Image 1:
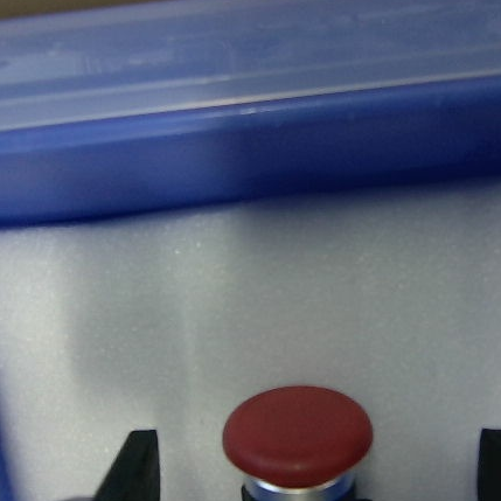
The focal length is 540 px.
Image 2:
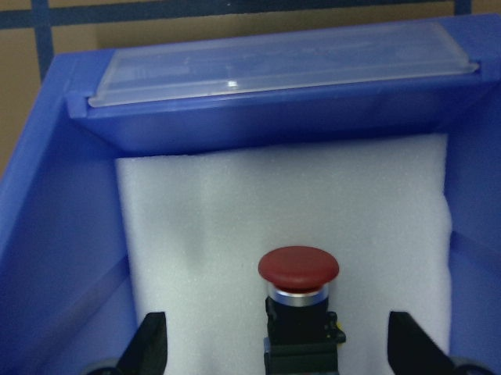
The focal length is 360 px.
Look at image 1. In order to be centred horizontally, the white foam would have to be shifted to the left.
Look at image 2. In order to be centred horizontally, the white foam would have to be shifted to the left.
